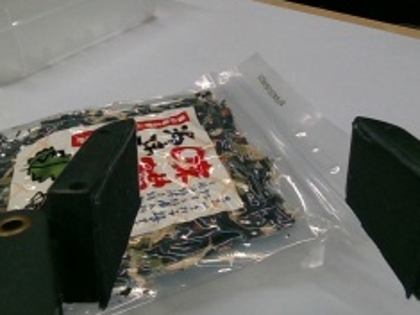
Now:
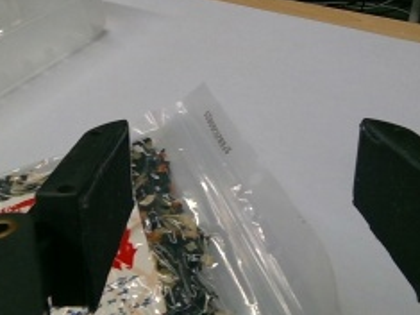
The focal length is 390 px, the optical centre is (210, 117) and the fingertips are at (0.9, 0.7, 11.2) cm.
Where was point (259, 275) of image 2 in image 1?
[320, 188]
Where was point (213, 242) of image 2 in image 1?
[277, 163]
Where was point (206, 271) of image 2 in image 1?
[274, 182]
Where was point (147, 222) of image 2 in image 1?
[218, 147]
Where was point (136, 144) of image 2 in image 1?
[199, 95]
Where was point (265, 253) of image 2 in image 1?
[322, 174]
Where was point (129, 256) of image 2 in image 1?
[205, 169]
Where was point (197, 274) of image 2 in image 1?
[266, 184]
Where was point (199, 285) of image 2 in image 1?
[269, 191]
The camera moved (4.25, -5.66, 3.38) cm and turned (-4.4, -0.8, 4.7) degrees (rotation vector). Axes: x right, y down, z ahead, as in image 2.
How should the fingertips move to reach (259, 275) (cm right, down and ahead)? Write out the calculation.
Match in image 1: (320, 188)
Lens distortion: small
With the camera's turn undone = (320, 188) rotated by (4.4, 0.8, -4.7) degrees = (329, 148)
Disparity in y = 148 - 275 = -127 px
Pixels from centre = 148 - 117 = 31 px
Depth = (focal length * move down - pixels from centre * move ahead) / disparity = (390 * (-5.66) - 31 * 3.38) / (-127) = (-2207.4 - 104.78) / (-127) = -2312.18 / (-127) = 18.2 cm
Right of the camera = (x - centre x) * depth / focal length = (259 - 210) * 18.2 / 390 = 2.3 cm
Down from the camera = (y - centre y) * depth / focal length = (275 - 117) * 18.2 / 390 = 7.4 cm
Offset = (right, down, depth) - fingertips = (2.3, 7.4, 18.2) - (0.9, 0.7, 11.2) = (1.4, 6.7, 7.0) cm
Between the fingers? no
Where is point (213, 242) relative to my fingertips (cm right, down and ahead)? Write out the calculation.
Match in image 1: (277, 163)
Lens distortion: small
With the camera's turn undone = (277, 163) rotated by (4.4, 0.8, -4.7) degrees = (285, 127)
Disparity in y = 127 - 242 = -115 px
Pixels from centre = 127 - 117 = 10 px
Depth = (focal length * move down - pixels from centre * move ahead) / disparity = (390 * (-5.66) - 10 * 3.38) / (-115) = (-2207.4 - 33.8) / (-115) = -2241.2 / (-115) = 19.5 cm
Right of the camera = (x - centre x) * depth / focal length = (213 - 210) * 19.5 / 390 = 0.1 cm
Down from the camera = (y - centre y) * depth / focal length = (242 - 117) * 19.5 / 390 = 6.2 cm
Offset = (right, down, depth) - fingertips = (0.1, 6.2, 19.5) - (0.9, 0.7, 11.2) = (-0.8, 5.5, 8.3) cm
Between the fingers? no
